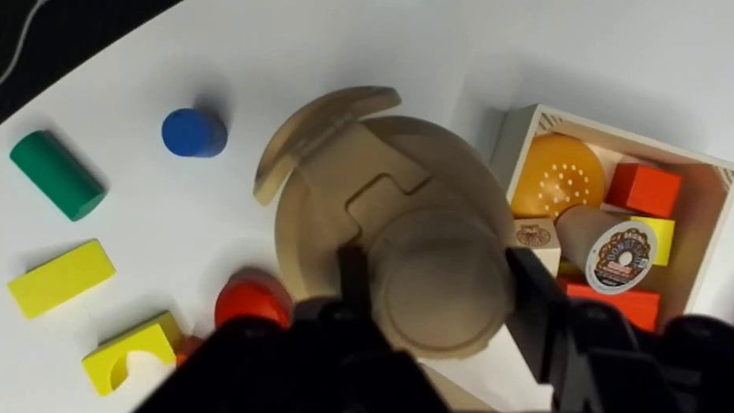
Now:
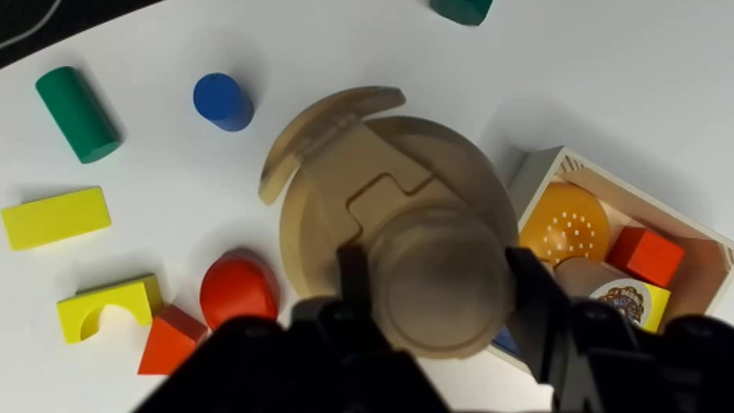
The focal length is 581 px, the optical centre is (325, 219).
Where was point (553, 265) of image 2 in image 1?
[553, 221]
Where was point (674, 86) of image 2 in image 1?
[641, 11]
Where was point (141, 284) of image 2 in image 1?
[157, 325]
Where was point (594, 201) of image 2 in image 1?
[582, 146]
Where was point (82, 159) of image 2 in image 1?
[72, 217]
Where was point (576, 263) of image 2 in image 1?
[576, 212]
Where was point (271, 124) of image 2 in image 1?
[247, 141]
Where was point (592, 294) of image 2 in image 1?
[595, 245]
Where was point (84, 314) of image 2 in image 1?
[110, 365]
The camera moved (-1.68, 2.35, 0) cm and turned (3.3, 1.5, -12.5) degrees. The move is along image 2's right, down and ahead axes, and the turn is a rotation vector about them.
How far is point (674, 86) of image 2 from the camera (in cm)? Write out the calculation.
Match in image 1: (641, 11)
Lens distortion: small
Corrected for the turn = (641, 11) rotated by (-3.3, -1.5, 12.5) degrees = (650, 119)
Shift in y = 119 - 86 = 33 px
Pixels from centre = 119 - 219 = -100 px
Depth = (focal length * move down - pixels from centre * move ahead) / shift = (581 * 2.35 - (-100) * 0) / 33 = (1365.35 - 0) / 33 = 1365.35 / 33 = 41.4 cm
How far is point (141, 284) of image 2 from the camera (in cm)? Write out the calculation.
Match in image 1: (157, 325)
Lens distortion: small
Corrected for the turn = (157, 325) rotated by (-3.3, -1.5, 12.5) degrees = (116, 319)
Shift in y = 319 - 284 = 35 px
Pixels from centre = 319 - 219 = 100 px
Depth = (focal length * move down - pixels from centre * move ahead) / shift = (581 * 2.35 - 100 * 0) / 35 = (1365.35 - 0) / 35 = 1365.35 / 35 = 39.0 cm
